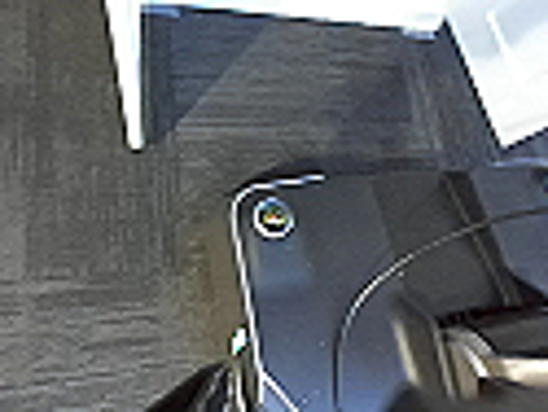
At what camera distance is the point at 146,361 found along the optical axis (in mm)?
678

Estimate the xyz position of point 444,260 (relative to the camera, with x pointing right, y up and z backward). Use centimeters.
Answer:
(26.9, -8.7, -61.4)

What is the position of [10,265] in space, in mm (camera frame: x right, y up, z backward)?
(-441, -100, -655)

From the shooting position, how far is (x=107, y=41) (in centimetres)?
80.5

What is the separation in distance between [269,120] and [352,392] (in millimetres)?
589

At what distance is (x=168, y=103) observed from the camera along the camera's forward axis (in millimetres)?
812

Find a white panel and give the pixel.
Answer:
(124, 72)

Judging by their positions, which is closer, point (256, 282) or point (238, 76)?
point (256, 282)

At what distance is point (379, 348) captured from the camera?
50.1cm

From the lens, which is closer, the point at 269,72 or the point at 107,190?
the point at 107,190

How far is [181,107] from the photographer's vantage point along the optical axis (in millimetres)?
819

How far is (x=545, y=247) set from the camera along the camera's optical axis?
2.098 ft

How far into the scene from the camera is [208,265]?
2.468 ft

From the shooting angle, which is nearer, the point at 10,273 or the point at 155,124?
the point at 10,273

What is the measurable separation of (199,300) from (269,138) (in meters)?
0.374

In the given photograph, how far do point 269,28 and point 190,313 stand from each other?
0.672 meters

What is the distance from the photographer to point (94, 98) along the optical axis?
768 mm

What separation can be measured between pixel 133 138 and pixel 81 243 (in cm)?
21.0
